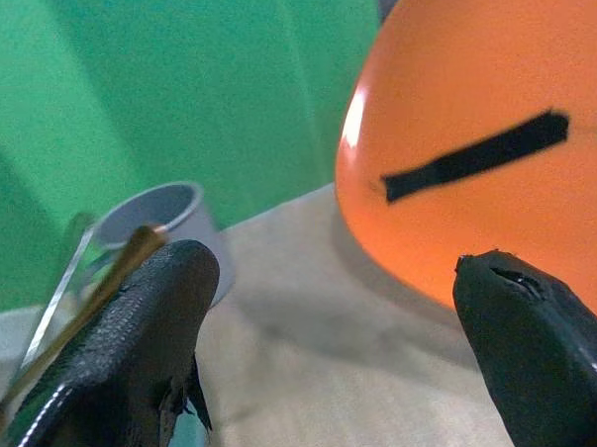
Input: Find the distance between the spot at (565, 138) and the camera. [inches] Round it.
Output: 7 inches
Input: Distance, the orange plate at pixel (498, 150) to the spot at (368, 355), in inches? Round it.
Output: 5 inches
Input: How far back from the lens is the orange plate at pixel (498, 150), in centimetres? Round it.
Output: 21 centimetres
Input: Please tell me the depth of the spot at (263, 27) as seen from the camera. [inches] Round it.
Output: 13 inches
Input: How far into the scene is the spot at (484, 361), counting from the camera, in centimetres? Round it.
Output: 8 centimetres
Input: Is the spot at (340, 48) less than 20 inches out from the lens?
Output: Yes
